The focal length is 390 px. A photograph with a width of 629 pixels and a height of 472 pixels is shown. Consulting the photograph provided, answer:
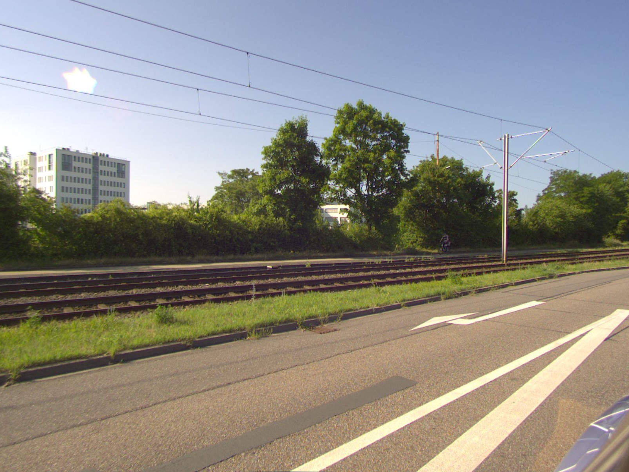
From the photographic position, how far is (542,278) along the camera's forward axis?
46.6 ft

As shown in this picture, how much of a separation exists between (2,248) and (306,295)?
50.2 feet

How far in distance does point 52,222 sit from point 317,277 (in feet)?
42.7

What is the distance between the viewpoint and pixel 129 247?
64.8 ft

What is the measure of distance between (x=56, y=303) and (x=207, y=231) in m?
14.2

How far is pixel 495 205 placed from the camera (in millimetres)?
44094

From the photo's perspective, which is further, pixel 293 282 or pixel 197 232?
pixel 197 232

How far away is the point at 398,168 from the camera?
96.7ft

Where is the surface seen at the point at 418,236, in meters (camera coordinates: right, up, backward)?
(9.56, -0.04, -36.85)

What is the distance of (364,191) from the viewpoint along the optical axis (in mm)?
33712

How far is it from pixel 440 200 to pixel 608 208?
1893 inches

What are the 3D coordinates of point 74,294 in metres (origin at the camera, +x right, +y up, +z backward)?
(-6.43, -1.50, -10.07)

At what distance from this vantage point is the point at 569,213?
56.3 metres

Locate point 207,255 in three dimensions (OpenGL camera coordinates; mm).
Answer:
(-6178, -1076, -22148)

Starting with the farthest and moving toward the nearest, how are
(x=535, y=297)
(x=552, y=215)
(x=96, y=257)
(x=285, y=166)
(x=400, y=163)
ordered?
1. (x=552, y=215)
2. (x=400, y=163)
3. (x=285, y=166)
4. (x=96, y=257)
5. (x=535, y=297)

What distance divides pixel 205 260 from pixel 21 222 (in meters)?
8.71

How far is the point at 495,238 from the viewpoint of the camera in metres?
44.6

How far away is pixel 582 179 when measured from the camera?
63.2 m

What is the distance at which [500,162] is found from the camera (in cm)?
2393

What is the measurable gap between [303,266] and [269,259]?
580 cm

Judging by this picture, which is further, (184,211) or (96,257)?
(184,211)

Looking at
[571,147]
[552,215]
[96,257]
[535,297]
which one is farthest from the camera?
[552,215]
